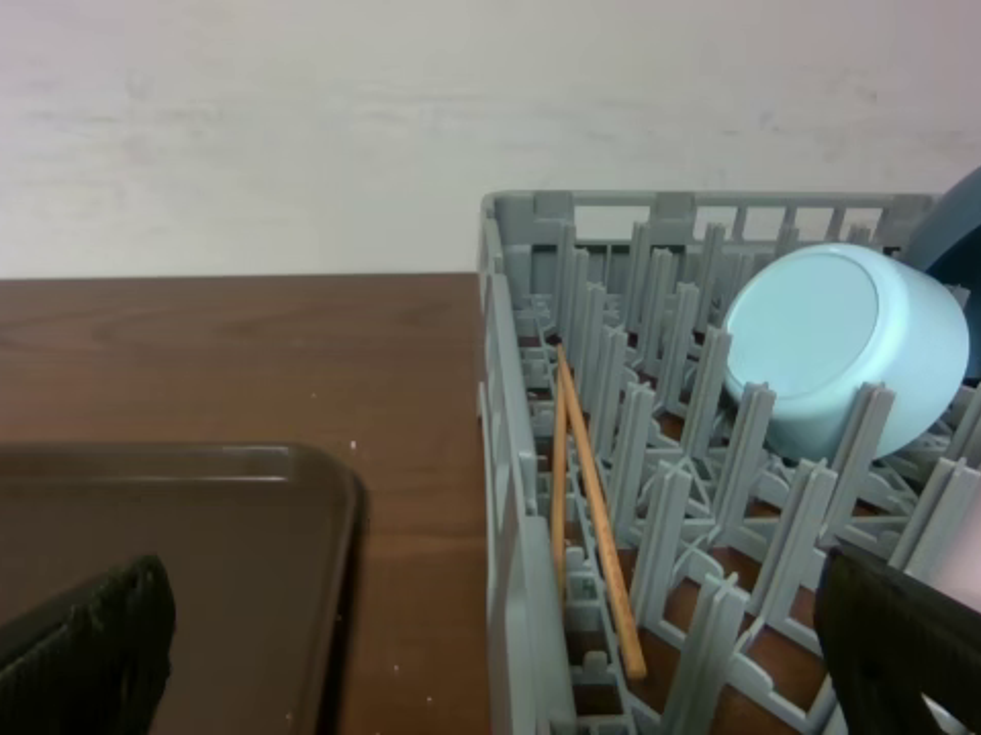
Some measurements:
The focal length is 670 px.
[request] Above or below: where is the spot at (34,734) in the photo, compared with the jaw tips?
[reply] In the photo, the spot at (34,734) is below the jaw tips.
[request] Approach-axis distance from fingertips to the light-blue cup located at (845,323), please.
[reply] It's 8.8 in.
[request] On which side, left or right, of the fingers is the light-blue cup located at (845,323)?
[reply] Should be right.
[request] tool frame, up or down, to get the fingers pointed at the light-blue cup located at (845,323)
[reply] It's down.
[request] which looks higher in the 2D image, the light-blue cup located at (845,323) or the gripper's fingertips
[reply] In the 2D image, the light-blue cup located at (845,323) appears higher than the gripper's fingertips.
